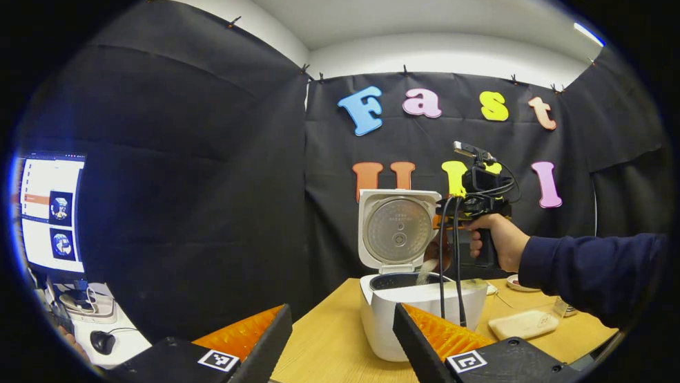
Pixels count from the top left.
Less than 40 inches between the lens and point <343, 319>?
Yes.
I'd like the distance from the camera to point <373, 234>. Measure in inches. Roughly is fine.
Roughly 22 inches.
The wooden table at <332, 360> — depth, in inches? Roughly is fine.
Roughly 12 inches.
Is the white rice cooker at <422, 301> more than 16 inches from where the picture was taken?
No.
How far is point <513, 148> from where the picture was taken, in inches? Roughly is fine.
Roughly 35 inches.
I want to know how far point <313, 162> is from the camera. Measure in inches. Roughly is fine.
Roughly 47 inches.
Point <522, 193> is how far from the camera, in inches? Roughly is fine.
Roughly 33 inches.
Can you measure the wooden table at <332, 360> to the white rice cooker at <422, 301>, in inches? Roughly is fine.
Roughly 10 inches.
